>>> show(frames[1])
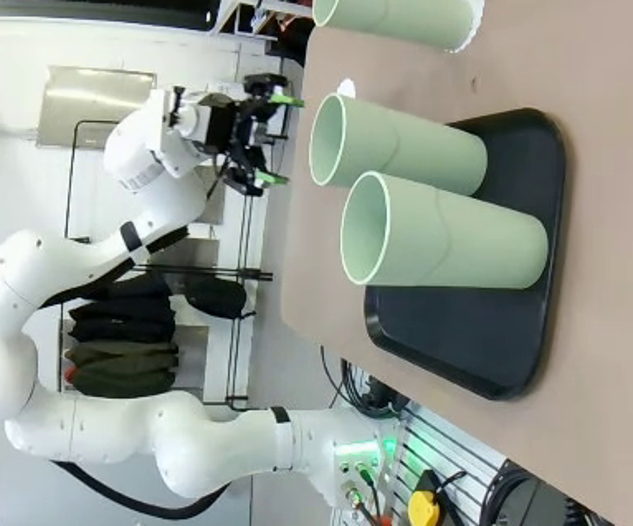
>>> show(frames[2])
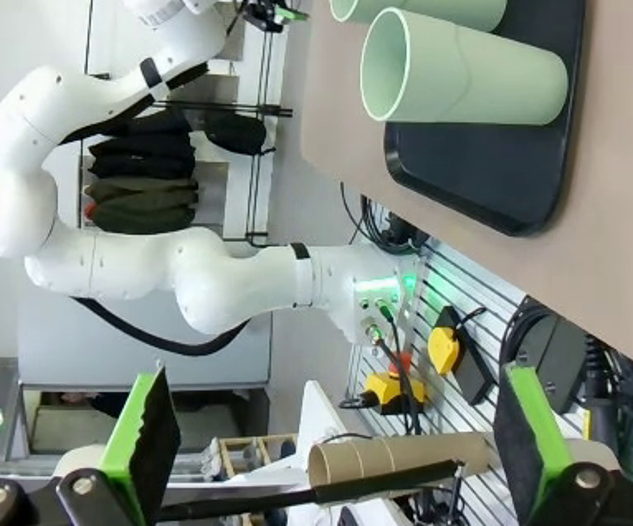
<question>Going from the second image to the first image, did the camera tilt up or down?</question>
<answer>up</answer>
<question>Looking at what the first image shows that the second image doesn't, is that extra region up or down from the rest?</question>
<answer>up</answer>
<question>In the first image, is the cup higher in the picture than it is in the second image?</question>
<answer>no</answer>
